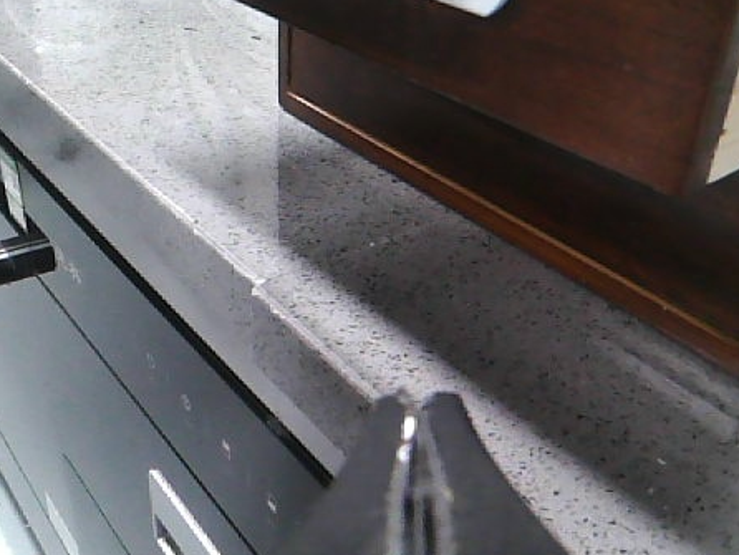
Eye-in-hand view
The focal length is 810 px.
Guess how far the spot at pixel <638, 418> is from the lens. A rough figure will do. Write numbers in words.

twenty-nine centimetres

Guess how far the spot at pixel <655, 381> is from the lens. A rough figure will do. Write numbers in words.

thirty-one centimetres

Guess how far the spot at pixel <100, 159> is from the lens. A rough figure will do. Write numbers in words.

forty-six centimetres

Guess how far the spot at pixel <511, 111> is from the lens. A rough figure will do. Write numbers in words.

twenty-two centimetres

